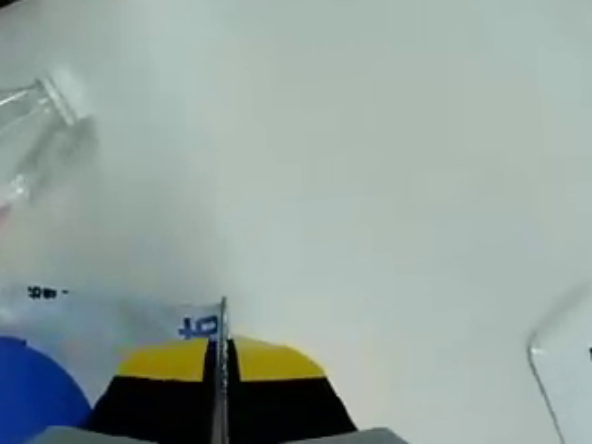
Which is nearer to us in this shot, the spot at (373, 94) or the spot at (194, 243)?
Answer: The spot at (194, 243), I think.
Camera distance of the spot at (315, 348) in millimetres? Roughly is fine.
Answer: Close to 140 mm.
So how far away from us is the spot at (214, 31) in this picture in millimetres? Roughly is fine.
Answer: Looks like 234 mm.
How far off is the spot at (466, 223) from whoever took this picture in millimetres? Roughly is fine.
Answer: The depth is 167 mm.
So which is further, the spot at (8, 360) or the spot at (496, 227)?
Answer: The spot at (496, 227), by depth.
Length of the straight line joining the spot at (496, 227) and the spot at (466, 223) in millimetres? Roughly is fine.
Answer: approx 16 mm
